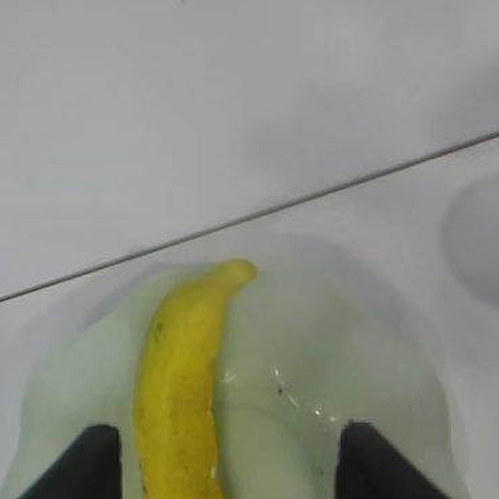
Determine whether the plate near column 381, row 387 is within 40 cm of the end-effector fingertips. Write 1 for yes and 0 for no. 1
gripper to the banana near column 187, row 454: go left or go right? left
